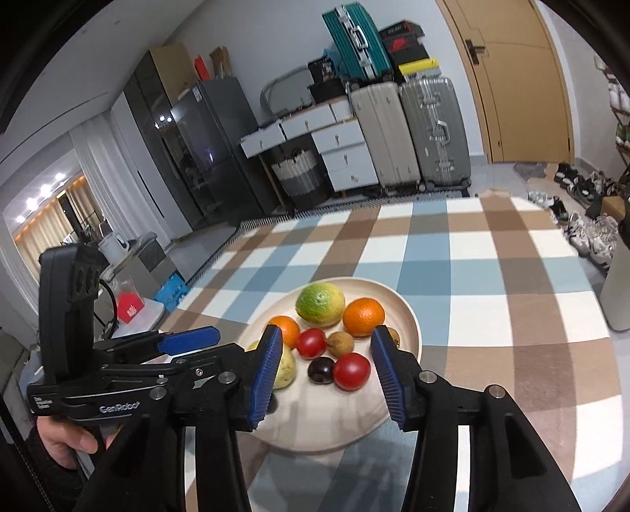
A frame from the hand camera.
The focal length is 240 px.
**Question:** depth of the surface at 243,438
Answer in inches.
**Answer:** 7.6 inches.

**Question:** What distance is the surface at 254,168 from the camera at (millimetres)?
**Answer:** 2194 millimetres.

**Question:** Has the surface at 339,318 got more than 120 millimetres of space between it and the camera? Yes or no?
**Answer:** Yes.

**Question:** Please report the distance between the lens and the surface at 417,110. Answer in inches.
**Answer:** 54.9 inches.

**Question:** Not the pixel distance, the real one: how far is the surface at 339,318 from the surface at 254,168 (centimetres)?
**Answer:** 233.2 centimetres.

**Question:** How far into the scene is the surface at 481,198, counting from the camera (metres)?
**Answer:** 0.382 metres.

